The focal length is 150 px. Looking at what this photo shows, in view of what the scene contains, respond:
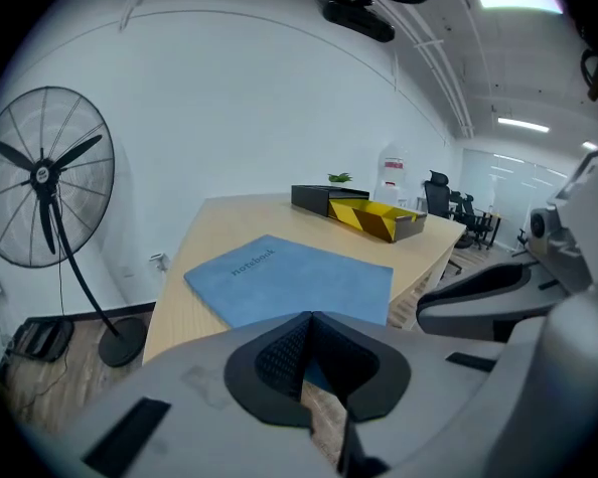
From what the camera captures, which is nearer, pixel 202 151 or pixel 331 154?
pixel 202 151

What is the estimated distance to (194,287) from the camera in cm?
14.6

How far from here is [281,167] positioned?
3.203 ft

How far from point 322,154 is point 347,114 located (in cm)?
46.7

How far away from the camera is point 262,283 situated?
0.15m

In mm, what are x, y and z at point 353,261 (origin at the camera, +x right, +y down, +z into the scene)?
(71, 29, 189)

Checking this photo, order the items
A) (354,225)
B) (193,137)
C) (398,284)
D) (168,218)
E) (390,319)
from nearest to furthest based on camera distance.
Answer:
(398,284), (354,225), (193,137), (168,218), (390,319)

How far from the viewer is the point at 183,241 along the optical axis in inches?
10.60

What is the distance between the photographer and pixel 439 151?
2.17 meters

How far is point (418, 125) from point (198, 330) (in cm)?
293.6

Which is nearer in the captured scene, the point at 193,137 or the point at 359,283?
the point at 359,283

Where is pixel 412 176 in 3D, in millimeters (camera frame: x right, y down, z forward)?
(1674, -939, 1837)

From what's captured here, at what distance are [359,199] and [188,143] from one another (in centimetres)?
92.6

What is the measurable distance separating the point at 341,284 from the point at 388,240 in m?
0.20

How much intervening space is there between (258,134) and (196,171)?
0.43 m

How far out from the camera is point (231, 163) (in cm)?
82.1

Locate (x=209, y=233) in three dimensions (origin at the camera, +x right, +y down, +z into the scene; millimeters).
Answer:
(-191, -11, 303)

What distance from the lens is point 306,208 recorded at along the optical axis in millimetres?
541

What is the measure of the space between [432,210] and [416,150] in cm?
107.6

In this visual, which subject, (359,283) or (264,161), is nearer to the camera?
(359,283)

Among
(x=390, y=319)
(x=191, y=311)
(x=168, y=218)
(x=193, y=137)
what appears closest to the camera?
(x=191, y=311)

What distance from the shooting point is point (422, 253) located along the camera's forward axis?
0.24m

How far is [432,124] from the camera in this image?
1.76m
